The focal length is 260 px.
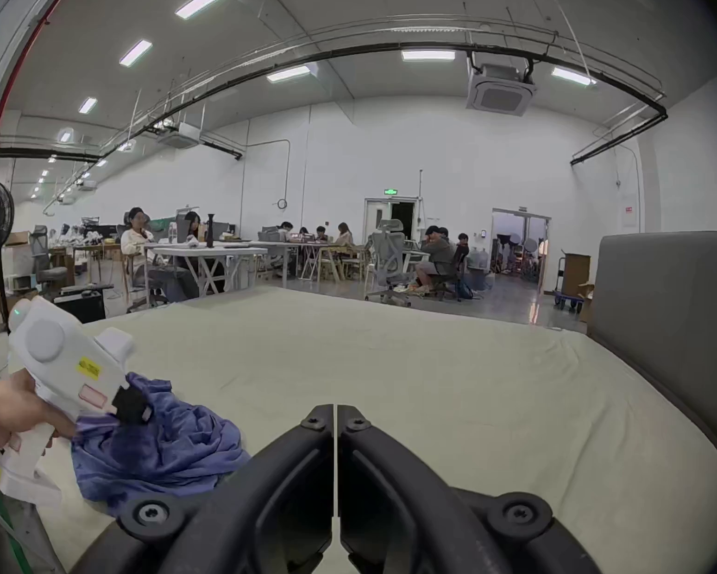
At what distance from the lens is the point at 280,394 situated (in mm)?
493

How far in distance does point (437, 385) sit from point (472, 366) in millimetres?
180

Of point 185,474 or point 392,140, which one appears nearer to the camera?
point 185,474

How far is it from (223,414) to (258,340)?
0.380m

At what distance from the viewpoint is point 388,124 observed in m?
6.536

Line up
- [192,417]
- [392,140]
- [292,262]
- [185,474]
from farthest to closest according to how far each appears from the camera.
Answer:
[392,140] > [292,262] > [192,417] > [185,474]

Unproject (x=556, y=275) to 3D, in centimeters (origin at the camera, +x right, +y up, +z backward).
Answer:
(538.6, 34.0, -587.9)

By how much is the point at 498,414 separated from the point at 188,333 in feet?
2.954

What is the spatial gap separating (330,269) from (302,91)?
5.513m

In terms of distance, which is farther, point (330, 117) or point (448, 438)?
point (330, 117)

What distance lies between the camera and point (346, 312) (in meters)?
1.190

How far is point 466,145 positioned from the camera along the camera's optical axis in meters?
6.092

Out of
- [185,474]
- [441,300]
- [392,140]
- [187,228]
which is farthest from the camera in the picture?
[392,140]

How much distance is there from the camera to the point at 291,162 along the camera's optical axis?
24.361ft

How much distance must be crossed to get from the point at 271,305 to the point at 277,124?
8.535 meters

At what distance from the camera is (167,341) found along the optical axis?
0.647 m

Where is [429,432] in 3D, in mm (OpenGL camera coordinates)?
(130, -256, -412)

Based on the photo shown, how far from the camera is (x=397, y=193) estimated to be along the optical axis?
679.4cm

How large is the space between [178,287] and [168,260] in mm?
361

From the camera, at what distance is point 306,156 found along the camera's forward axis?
727.1cm

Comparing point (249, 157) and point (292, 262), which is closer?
point (292, 262)

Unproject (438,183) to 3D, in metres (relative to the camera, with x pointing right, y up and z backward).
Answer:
(2.148, 2.714, -6.467)

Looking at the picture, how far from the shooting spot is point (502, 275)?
6736 millimetres
